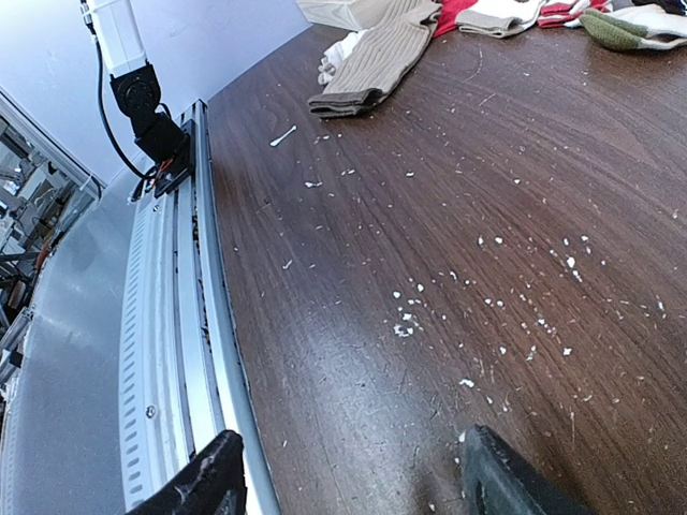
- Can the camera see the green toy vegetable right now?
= No
- So how far away from us is the spot at pixel (365, 210) in this picture? Measure in cm. A rough figure will do. Digits only.
= 24
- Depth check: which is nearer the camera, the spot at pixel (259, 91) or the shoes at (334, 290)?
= No shoes in this image
- What's the z-distance of the metal rail at (172, 322) from the camera? Measure in cm. A rough figure will do. Digits only.
= 27
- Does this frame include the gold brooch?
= No
